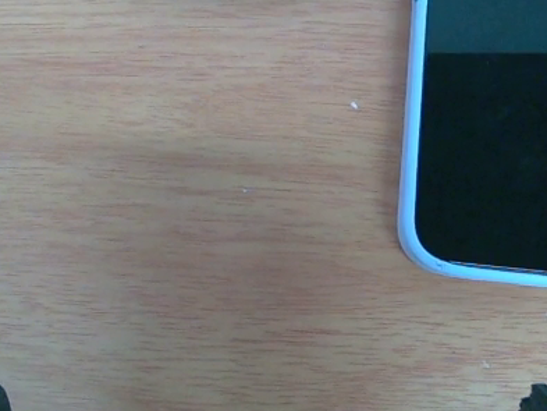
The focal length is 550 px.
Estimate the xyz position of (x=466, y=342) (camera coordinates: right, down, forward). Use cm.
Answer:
(5.6, 4.0, 15.8)

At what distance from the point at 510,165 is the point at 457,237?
26mm

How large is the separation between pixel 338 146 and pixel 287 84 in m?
0.026

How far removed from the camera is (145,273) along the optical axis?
0.162m

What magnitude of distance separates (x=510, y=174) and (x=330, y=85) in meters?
0.060

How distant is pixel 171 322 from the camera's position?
0.522 feet

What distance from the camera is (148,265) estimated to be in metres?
0.162

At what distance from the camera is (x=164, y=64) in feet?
0.574

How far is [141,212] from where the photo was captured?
6.52 inches

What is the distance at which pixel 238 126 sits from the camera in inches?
6.73

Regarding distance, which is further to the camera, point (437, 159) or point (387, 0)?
point (387, 0)

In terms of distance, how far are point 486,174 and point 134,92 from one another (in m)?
0.110

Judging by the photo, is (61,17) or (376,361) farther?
(61,17)

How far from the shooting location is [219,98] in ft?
0.567

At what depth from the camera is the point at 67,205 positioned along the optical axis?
0.166 m

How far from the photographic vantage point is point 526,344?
158 mm

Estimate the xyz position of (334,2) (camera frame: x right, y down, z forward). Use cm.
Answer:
(2.0, -6.6, 17.9)

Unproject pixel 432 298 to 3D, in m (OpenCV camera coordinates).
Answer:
(0.047, 0.028, 0.161)

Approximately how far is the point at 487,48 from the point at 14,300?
160 mm

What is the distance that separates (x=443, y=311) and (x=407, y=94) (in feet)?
0.214

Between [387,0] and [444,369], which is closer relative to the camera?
[444,369]
